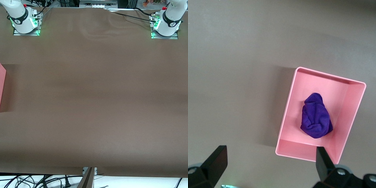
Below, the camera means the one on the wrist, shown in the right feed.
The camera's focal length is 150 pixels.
how much further does the gripper need to advance to be level with the cloth at [315, 121]
I need it in inches. Answer: 15.8 inches.
Relative to my gripper, is the cloth at [315, 121] on the left or the right? Answer: Right.
